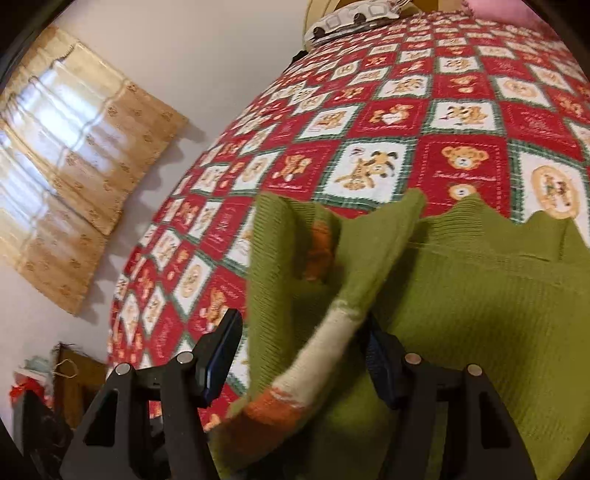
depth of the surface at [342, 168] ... 19.4 centimetres
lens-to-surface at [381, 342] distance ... 8.2 centimetres
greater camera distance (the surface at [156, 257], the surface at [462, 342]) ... the surface at [156, 257]
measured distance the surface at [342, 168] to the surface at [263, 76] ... 164.1 centimetres
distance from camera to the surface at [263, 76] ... 126.8 centimetres
